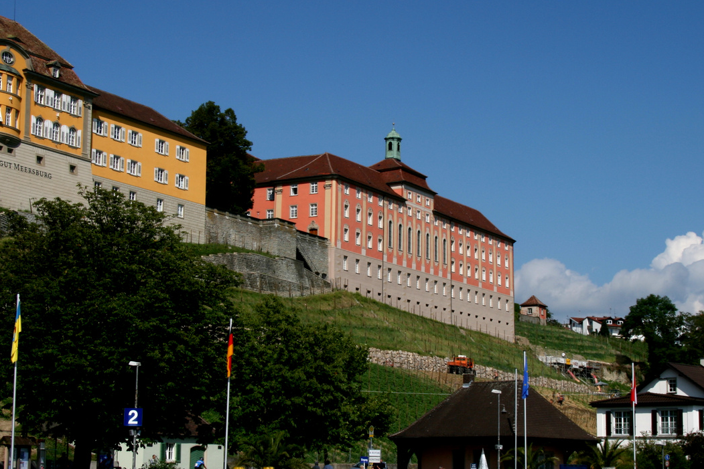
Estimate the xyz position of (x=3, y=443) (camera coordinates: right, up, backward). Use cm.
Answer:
(-1556, -933, -4839)

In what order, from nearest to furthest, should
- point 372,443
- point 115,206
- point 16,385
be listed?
1. point 16,385
2. point 115,206
3. point 372,443

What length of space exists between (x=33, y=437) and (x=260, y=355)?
10.8m

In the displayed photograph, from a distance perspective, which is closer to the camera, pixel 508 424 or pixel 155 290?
pixel 155 290

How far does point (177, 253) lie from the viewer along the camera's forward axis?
45.8 meters

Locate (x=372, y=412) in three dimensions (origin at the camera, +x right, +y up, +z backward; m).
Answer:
(0.98, -8.43, -51.36)

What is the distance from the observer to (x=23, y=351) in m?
41.4

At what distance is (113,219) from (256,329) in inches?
389

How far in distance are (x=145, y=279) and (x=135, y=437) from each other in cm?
758

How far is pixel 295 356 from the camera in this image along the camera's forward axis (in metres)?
50.7

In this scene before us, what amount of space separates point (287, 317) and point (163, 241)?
941 cm

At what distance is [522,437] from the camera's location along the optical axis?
52.6 m

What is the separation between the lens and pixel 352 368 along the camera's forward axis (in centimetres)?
5437

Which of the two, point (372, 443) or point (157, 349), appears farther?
point (372, 443)

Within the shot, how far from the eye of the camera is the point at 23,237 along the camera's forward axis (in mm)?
46111

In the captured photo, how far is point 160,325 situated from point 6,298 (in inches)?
264

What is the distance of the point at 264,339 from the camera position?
52.7 m

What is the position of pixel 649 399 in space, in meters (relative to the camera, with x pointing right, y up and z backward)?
(19.29, -10.74, -70.61)

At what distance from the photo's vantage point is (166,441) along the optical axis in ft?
195

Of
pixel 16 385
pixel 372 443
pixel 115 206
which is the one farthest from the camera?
pixel 372 443

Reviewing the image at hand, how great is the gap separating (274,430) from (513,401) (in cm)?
1373

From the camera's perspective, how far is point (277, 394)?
4927 cm
